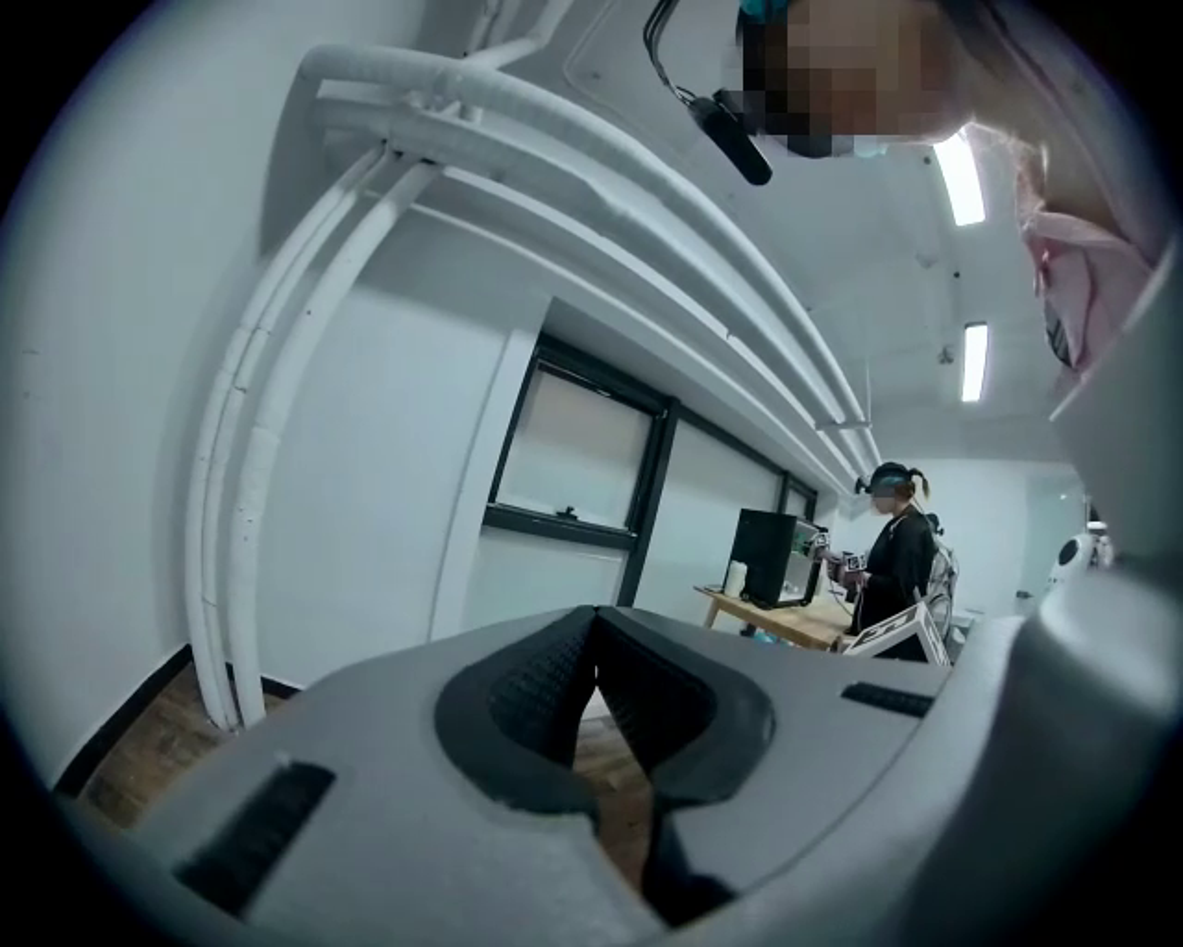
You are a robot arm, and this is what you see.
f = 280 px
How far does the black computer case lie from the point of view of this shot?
I'd say 1.291 m.
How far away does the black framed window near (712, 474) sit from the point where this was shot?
The camera is 1.908 m from the black framed window near (712, 474).
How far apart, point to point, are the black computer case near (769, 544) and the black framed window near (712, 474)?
roughly 0.717 m
